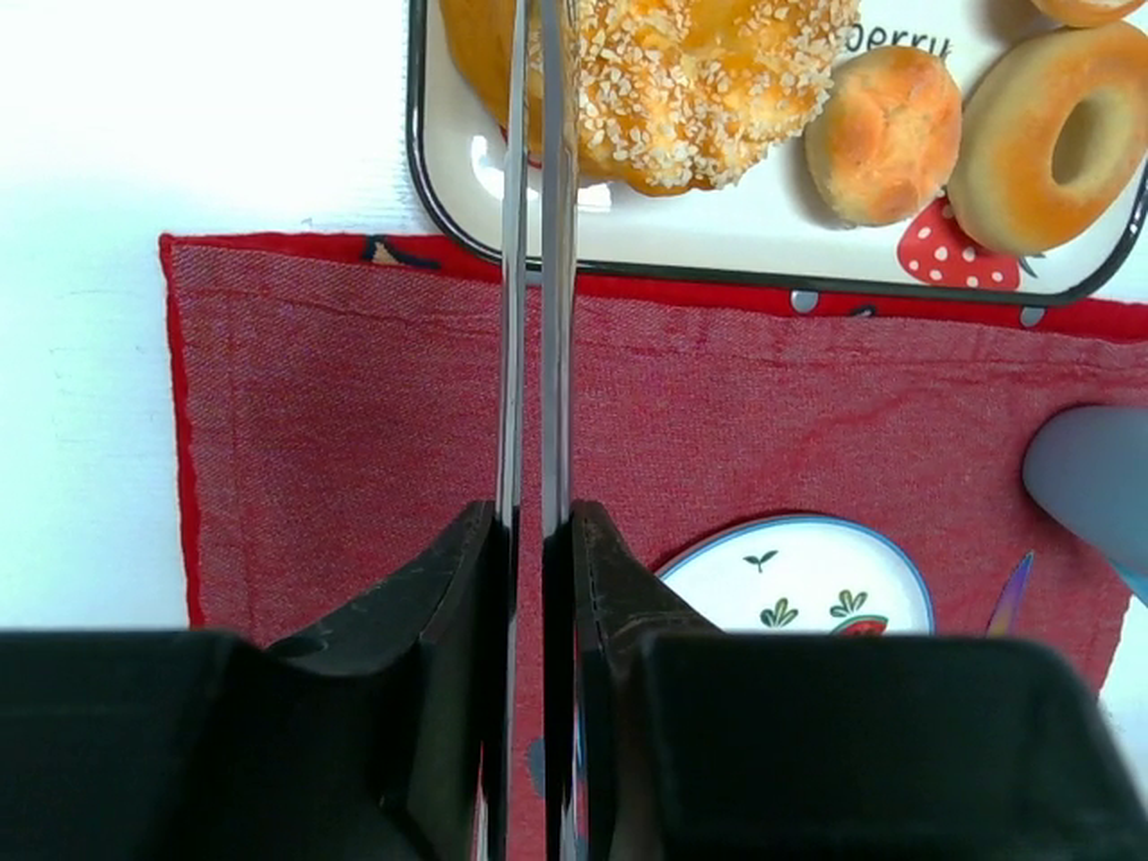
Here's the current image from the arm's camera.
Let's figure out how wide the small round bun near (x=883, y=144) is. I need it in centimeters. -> 6.3 cm
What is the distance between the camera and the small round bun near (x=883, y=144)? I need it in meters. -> 0.273 m
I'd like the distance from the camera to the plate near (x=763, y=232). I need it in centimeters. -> 30.8 cm
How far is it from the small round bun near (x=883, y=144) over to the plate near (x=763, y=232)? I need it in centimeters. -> 5.7 cm
